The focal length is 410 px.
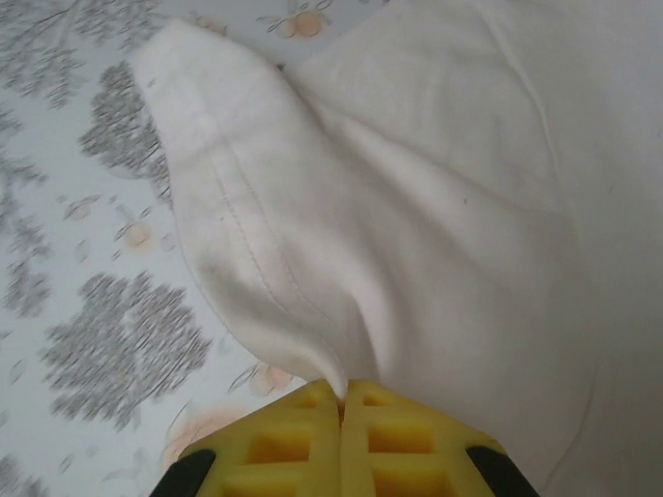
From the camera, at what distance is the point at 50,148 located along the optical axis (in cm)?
17.0

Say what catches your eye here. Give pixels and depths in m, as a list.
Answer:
- stitched hem (260,258): 0.139 m

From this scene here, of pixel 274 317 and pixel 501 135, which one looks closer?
pixel 274 317

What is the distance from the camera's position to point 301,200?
148mm

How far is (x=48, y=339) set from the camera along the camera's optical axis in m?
0.16

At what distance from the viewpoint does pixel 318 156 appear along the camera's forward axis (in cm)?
15.8

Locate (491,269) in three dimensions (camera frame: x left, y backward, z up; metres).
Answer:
(-0.063, -0.163, -0.009)

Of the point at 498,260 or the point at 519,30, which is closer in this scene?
the point at 498,260

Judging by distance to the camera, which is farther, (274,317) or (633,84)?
(633,84)

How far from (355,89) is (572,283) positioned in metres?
0.12

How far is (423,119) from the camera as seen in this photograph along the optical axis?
0.18 meters

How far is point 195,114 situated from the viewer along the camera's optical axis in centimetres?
16.0

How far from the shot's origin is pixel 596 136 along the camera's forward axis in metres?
0.18

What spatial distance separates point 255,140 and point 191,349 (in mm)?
85

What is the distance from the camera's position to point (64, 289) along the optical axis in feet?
0.53

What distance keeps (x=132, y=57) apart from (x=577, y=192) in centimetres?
20.7

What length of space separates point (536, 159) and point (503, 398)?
0.10m

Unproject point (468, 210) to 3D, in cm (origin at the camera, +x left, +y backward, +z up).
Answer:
(-5.5, -16.6, 1.5)
